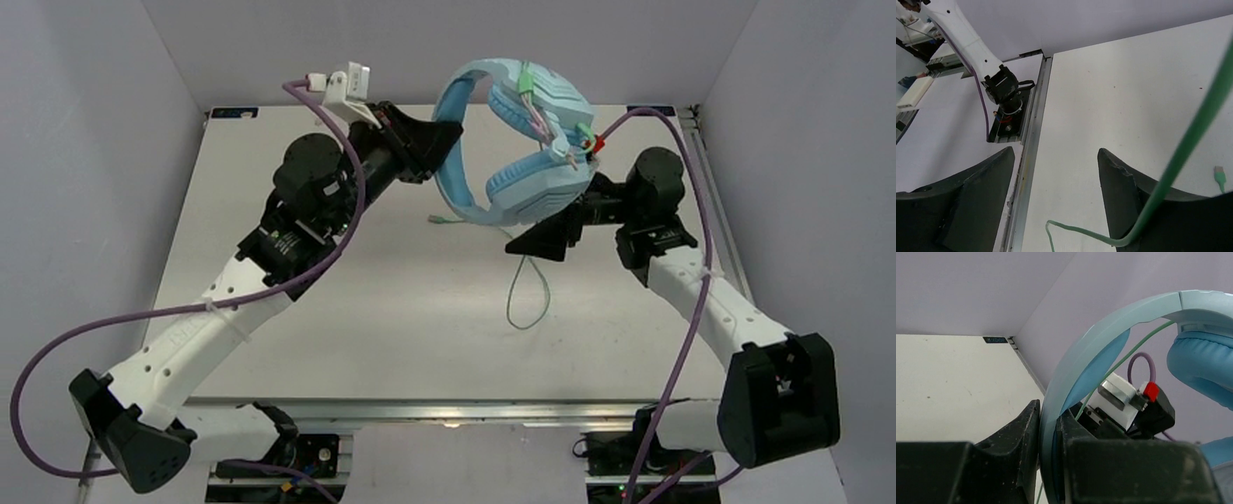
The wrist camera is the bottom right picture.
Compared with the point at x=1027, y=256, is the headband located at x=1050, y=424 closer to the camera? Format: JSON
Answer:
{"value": true}
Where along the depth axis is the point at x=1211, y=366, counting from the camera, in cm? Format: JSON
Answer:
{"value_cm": 13.1}
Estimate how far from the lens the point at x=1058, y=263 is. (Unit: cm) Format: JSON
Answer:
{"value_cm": 75.6}
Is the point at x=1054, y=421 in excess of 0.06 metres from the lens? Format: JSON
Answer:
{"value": true}
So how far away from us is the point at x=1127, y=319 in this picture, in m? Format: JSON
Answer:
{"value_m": 0.111}
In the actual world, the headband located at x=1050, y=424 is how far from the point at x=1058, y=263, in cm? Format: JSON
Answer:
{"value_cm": 76.9}
